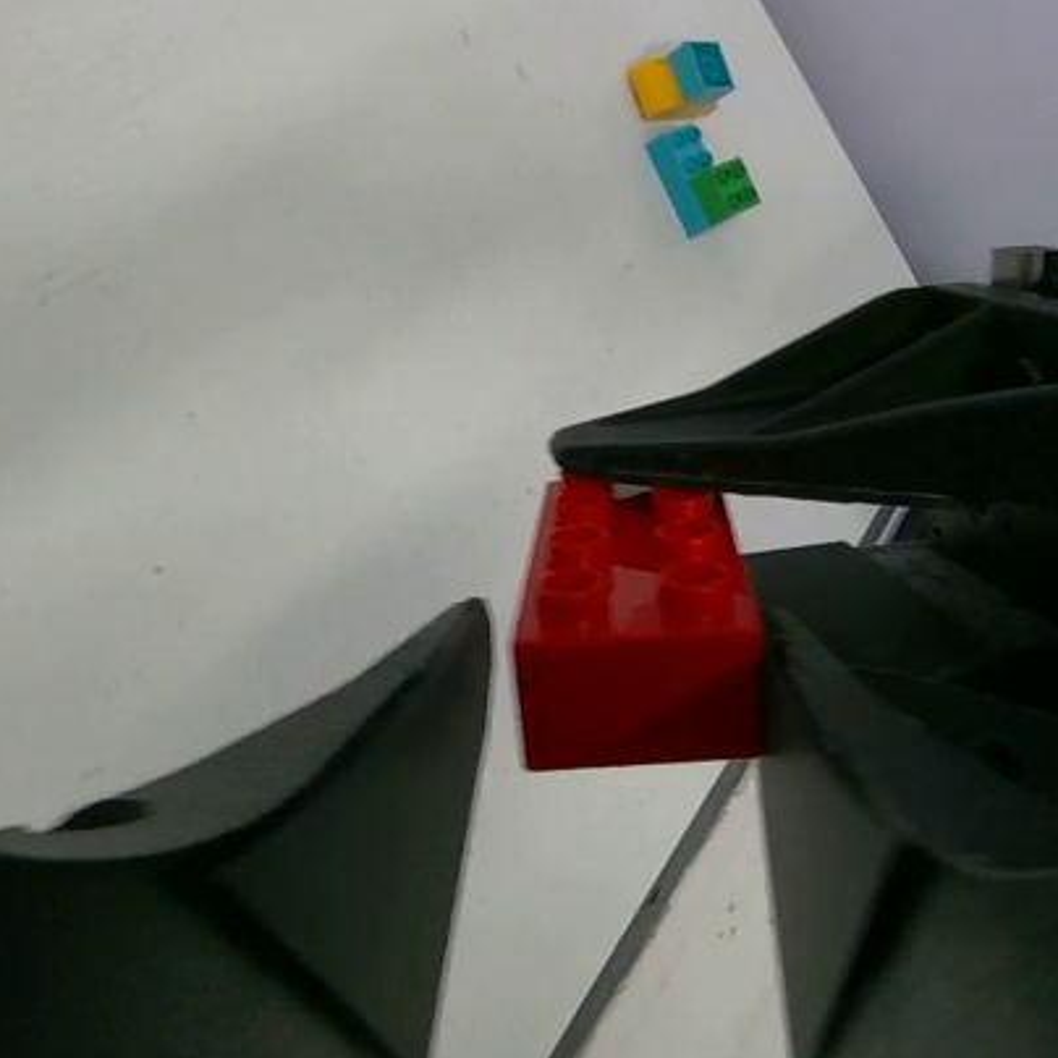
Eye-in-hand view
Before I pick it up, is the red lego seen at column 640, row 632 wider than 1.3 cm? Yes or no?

yes

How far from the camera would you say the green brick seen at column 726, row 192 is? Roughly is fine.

63 cm

